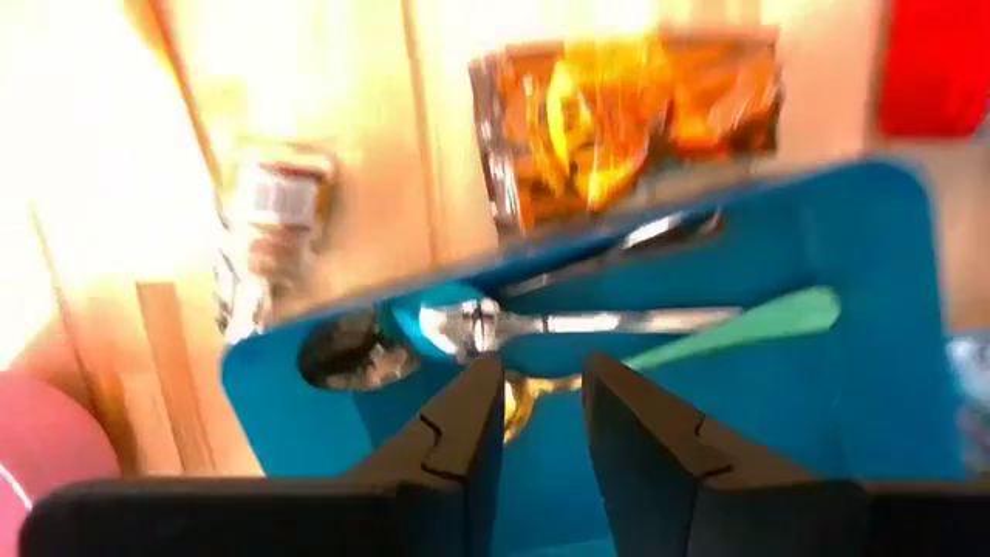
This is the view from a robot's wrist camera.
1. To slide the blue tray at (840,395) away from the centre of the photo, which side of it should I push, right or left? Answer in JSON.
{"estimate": "left"}
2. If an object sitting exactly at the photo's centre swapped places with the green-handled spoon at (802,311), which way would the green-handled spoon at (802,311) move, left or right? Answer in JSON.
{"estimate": "left"}
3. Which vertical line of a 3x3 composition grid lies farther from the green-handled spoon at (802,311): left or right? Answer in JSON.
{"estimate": "left"}
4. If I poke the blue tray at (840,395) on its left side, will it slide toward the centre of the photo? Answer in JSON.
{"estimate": "no"}
